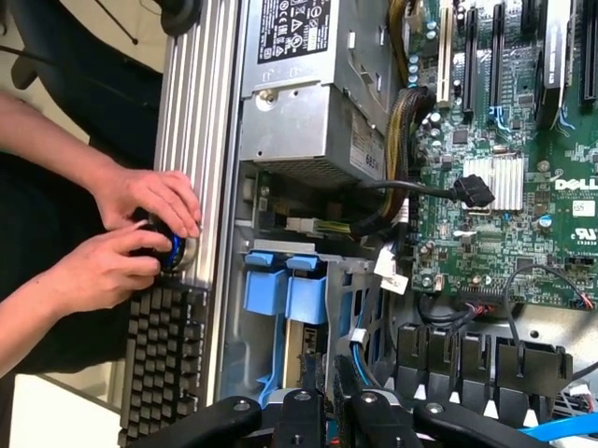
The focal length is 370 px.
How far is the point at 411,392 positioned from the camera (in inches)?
9.56

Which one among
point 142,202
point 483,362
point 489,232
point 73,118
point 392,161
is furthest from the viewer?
point 73,118

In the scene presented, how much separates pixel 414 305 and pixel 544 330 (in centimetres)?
10.2

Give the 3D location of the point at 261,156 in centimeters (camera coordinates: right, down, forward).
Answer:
(-2.4, -4.6, 23.7)

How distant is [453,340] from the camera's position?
240mm

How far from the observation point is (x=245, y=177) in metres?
0.26

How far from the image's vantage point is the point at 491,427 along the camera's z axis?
0.306 ft

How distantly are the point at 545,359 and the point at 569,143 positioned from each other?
17.0 cm

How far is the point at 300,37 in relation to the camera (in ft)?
0.75

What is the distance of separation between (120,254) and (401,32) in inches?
14.77

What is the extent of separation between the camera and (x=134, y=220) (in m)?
0.48

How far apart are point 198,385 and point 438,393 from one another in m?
0.30

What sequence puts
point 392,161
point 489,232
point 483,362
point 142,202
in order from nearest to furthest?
point 483,362, point 392,161, point 489,232, point 142,202

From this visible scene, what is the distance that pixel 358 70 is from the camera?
253 millimetres

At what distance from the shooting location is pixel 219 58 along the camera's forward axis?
494 millimetres

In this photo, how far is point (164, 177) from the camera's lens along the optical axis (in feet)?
1.58

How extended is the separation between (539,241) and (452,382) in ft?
0.44

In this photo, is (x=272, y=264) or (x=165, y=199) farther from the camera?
(x=165, y=199)

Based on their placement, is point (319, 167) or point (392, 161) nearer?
point (319, 167)

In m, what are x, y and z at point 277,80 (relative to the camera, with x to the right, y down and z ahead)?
(-0.013, -0.094, 0.234)

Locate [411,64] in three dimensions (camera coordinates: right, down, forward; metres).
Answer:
(0.105, -0.151, 0.338)

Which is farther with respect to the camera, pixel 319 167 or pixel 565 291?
pixel 565 291

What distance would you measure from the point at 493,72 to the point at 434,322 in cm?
21.4
